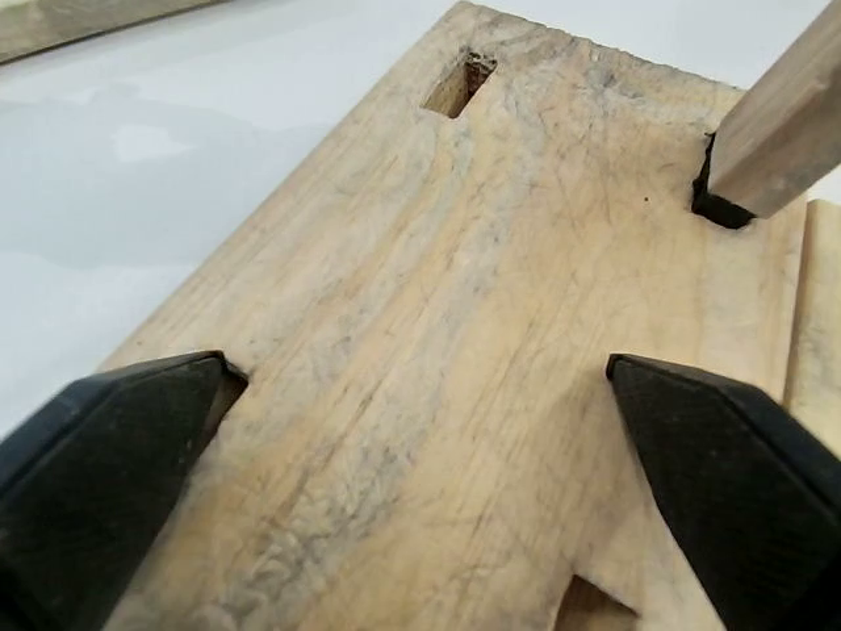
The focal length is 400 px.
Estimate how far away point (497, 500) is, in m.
0.079
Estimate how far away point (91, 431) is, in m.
0.060
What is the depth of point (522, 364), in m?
0.092
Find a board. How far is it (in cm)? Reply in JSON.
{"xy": [422, 466], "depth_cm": 8.0}
